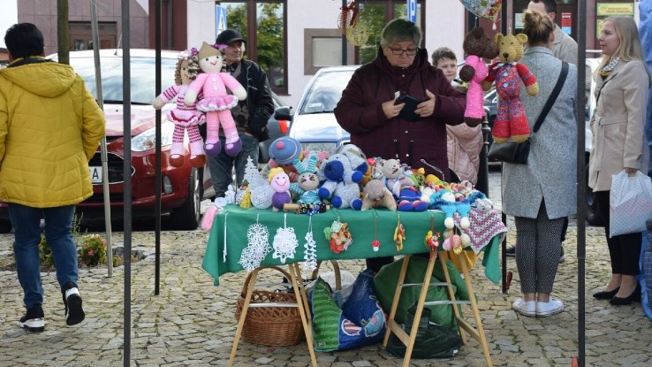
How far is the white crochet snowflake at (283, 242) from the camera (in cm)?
467.2
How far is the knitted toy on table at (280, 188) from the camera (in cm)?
471.5
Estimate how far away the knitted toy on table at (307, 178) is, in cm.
477.7
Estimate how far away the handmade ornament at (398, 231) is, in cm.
470.3
